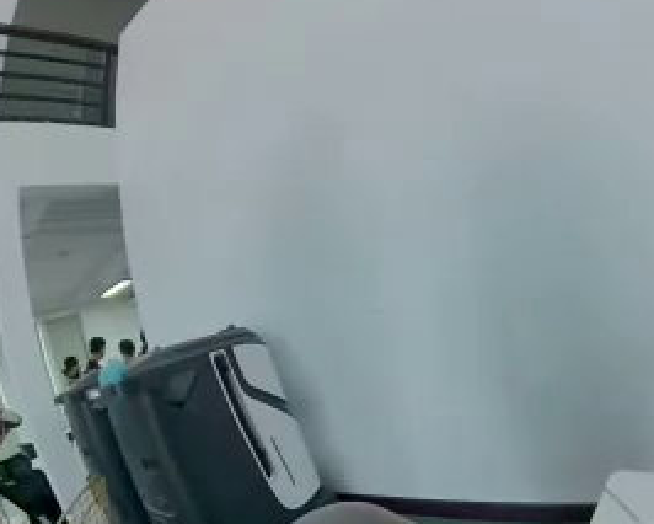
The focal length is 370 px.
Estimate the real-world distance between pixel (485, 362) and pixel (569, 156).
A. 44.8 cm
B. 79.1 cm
B

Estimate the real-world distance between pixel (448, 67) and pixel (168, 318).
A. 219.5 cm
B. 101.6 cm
A

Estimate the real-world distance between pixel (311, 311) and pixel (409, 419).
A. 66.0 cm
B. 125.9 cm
A

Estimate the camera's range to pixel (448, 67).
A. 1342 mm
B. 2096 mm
A

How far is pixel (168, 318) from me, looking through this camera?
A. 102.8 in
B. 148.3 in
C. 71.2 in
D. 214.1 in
A

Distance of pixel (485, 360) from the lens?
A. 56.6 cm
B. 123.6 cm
B

